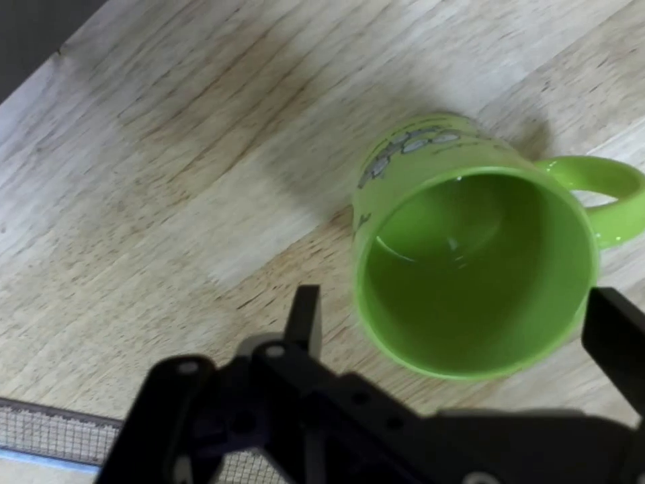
Compute the depth of the point at (297, 326) in camera coordinates. Roughly is fine. Tell me briefly.
Approximately 13cm.
closer to camera: the point at (152, 83) or the point at (426, 170)? Tell me briefly.
The point at (426, 170) is the nearer one.
Calculate the distance from the point at (297, 326) to the point at (207, 355). Roughly is fine. Tell me briefly.
About 19cm.
